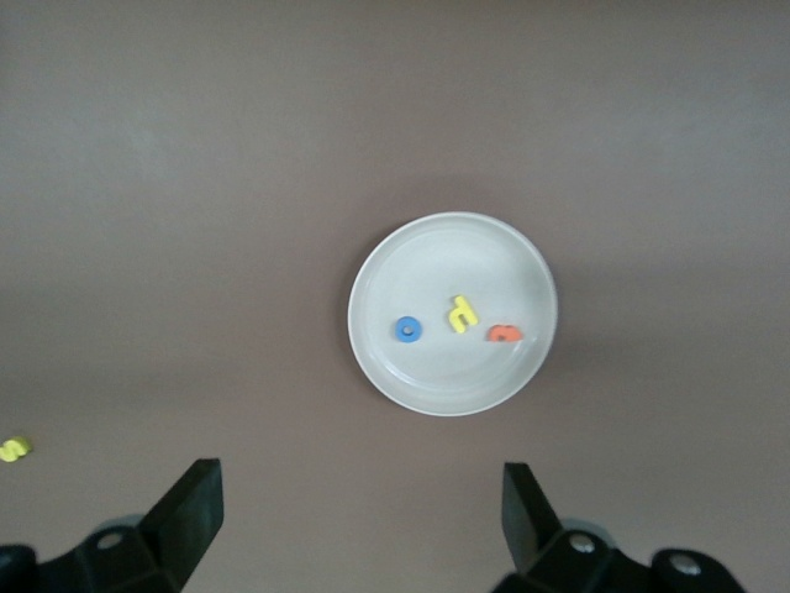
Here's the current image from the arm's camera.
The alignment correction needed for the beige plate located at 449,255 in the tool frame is 0.063 m to the right and 0.067 m up.
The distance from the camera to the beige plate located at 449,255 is 0.456 m.
